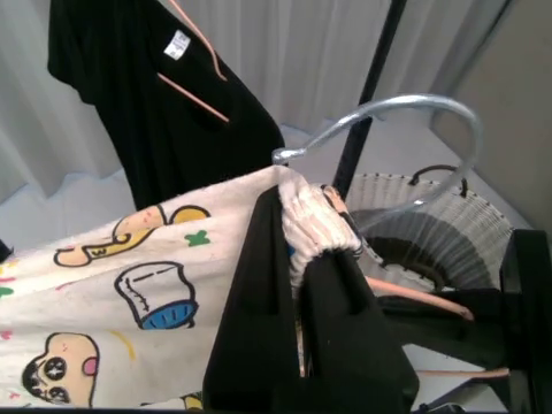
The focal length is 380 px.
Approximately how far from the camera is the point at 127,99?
1.817ft

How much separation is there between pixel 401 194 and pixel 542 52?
0.873 meters

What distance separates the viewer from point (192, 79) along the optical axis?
462 mm

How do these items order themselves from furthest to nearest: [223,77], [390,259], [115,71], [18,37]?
1. [390,259]
2. [18,37]
3. [115,71]
4. [223,77]

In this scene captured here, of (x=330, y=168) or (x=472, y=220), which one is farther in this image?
(x=330, y=168)

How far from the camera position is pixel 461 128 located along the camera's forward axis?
1.792 metres

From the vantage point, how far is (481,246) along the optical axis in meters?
1.080

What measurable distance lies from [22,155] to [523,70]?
6.240 feet

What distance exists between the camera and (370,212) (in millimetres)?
1178

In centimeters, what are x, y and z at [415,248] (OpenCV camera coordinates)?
(46.2, 14.0, 126.4)

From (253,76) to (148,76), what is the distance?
3.346 feet

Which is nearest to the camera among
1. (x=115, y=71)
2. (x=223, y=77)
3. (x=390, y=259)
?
(x=223, y=77)

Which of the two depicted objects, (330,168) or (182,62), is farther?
(330,168)

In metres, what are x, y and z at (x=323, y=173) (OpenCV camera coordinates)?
(0.213, -0.151, 1.692)

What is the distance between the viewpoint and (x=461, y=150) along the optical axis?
1824 mm

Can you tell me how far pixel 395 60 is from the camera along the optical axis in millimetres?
1664

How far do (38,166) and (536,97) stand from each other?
190.1 centimetres

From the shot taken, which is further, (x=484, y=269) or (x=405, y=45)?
(x=405, y=45)

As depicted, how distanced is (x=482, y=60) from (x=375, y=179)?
3.214ft

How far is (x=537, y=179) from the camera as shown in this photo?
1554mm

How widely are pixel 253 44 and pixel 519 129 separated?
112.1 centimetres

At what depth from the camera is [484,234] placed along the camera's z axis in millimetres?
1055

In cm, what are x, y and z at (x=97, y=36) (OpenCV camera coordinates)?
(-24.9, -23.8, 50.6)
